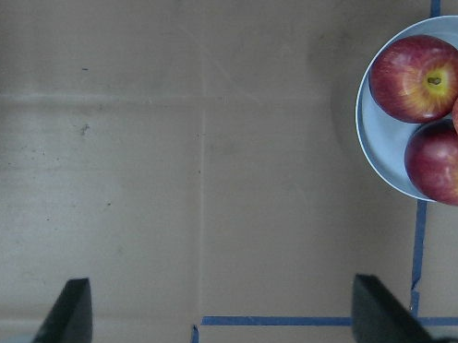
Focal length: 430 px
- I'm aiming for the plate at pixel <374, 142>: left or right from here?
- Hmm, right.
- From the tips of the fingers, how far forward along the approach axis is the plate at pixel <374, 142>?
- Something like 0.271 m.
